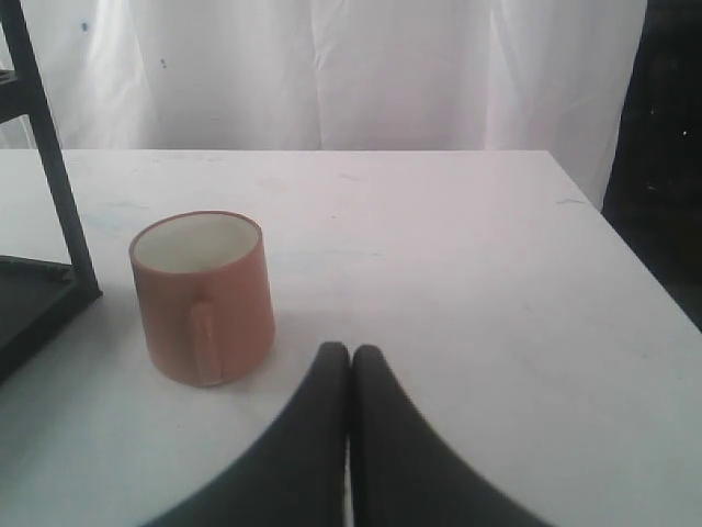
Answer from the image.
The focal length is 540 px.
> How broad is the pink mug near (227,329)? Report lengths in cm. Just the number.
8.0
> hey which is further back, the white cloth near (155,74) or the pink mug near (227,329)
white cloth
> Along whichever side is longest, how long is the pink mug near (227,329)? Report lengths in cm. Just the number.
11.7
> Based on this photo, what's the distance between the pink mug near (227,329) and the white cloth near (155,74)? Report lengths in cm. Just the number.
55.5
